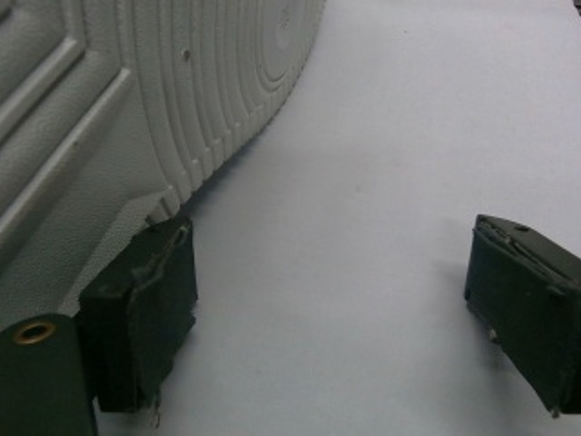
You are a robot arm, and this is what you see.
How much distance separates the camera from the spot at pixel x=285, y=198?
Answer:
12 cm
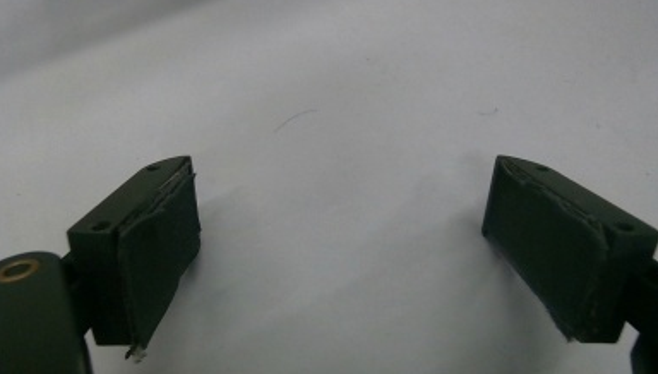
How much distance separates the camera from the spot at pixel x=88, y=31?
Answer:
14 cm
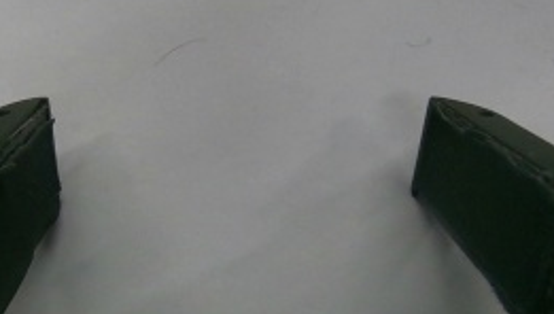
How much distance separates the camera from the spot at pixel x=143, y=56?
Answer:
11 cm
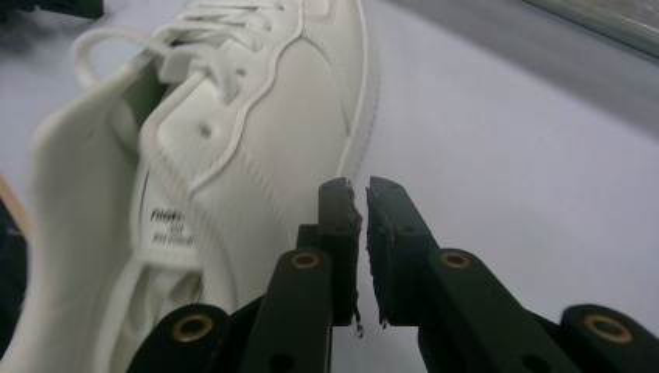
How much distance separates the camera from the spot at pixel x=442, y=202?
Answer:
17 cm
